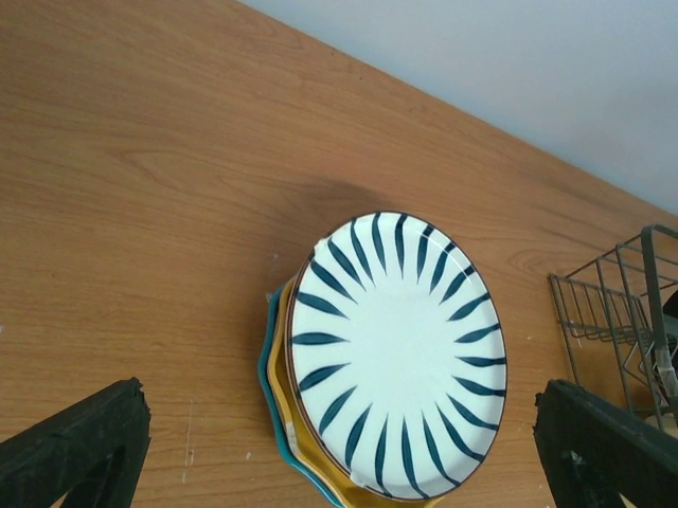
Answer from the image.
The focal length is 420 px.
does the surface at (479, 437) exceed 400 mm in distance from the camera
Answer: No
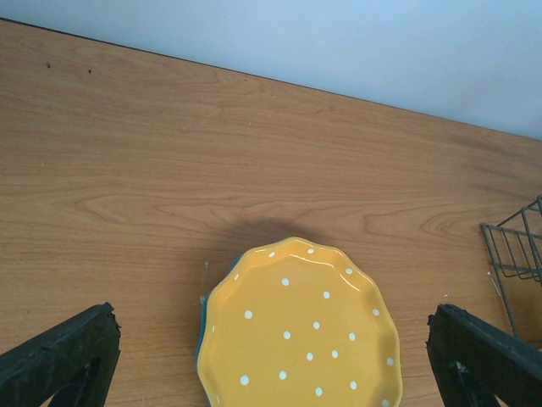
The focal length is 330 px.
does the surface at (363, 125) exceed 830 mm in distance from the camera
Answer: No
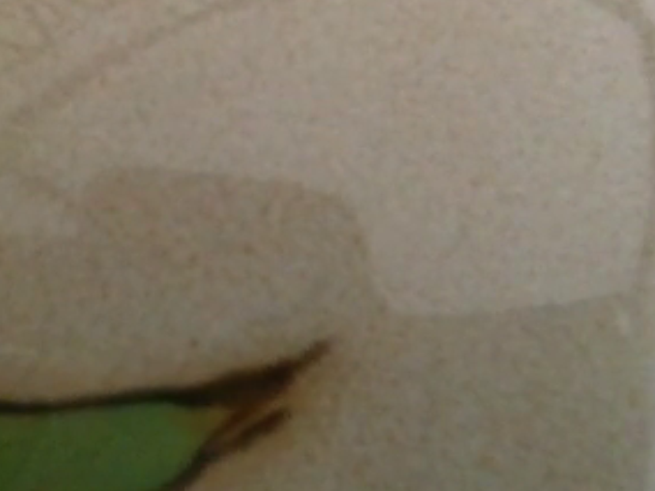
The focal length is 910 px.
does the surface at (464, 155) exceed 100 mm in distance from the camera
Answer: No
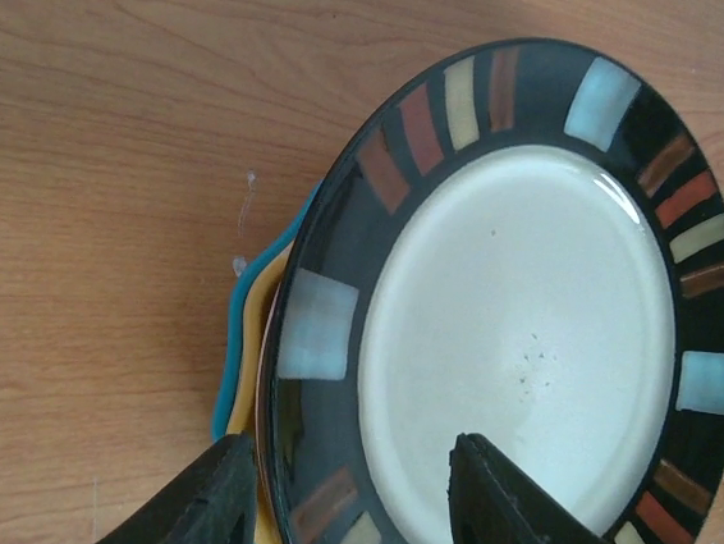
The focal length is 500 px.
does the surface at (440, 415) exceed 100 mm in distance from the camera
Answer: Yes
